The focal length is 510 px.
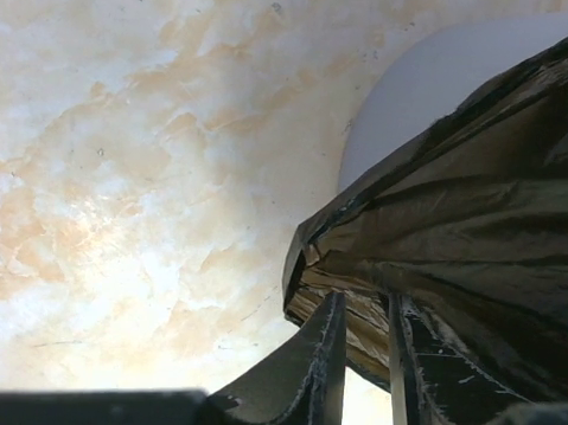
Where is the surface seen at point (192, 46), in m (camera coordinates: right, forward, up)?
(-0.039, 0.237, 0.073)

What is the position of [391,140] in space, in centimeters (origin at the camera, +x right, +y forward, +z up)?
(5.5, 25.4, 3.6)

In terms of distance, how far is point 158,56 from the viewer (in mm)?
233

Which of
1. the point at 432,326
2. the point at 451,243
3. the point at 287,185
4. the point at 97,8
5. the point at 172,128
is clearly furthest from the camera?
the point at 287,185

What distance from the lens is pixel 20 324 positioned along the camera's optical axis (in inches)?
9.59

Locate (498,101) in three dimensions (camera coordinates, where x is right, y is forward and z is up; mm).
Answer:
(61, 141, 32)

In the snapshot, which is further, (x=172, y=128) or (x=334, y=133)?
(x=334, y=133)

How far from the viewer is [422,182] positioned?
148 millimetres

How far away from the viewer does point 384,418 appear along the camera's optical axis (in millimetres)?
359

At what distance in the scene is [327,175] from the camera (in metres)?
0.282

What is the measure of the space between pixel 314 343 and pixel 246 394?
2.9 centimetres

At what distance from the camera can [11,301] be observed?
0.786 feet

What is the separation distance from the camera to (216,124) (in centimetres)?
25.1

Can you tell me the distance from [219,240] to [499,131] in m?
0.165

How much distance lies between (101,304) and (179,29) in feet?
0.430

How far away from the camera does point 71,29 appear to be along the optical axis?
8.58 inches

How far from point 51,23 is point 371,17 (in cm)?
14.5

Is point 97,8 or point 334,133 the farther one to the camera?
point 334,133

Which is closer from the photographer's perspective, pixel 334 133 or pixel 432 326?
pixel 432 326

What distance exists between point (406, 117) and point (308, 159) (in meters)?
0.056

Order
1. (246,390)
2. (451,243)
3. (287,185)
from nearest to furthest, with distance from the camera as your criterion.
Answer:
1. (246,390)
2. (451,243)
3. (287,185)

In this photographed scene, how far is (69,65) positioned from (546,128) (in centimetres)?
18.3

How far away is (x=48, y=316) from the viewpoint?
247 mm
